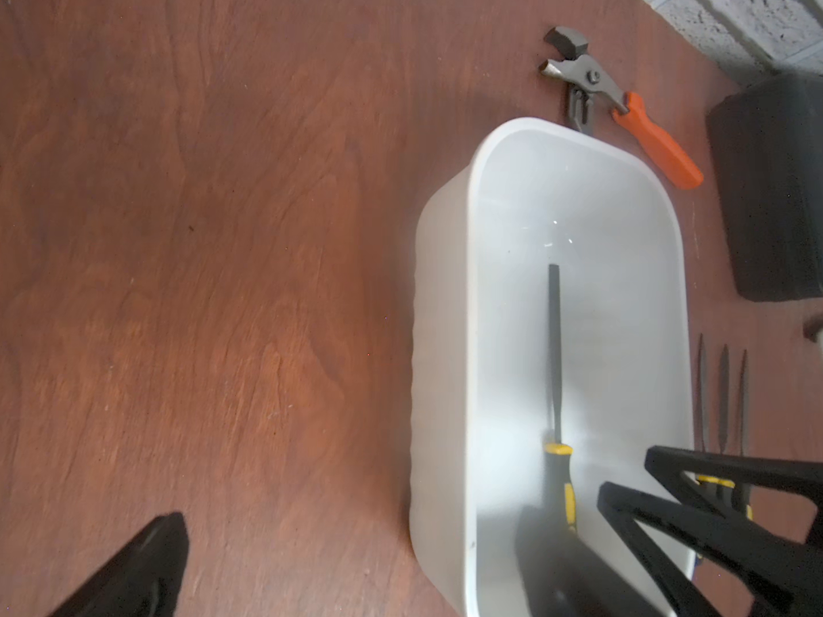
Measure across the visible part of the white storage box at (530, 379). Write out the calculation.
Real span ≈ 16.4 cm
Edge pixels: (413, 377), (690, 382)
Span in the image = √((690 − 413)² + (382 − 377)²) = 277 px
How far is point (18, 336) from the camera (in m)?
0.157
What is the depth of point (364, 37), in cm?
24.0
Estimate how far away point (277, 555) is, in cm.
19.1
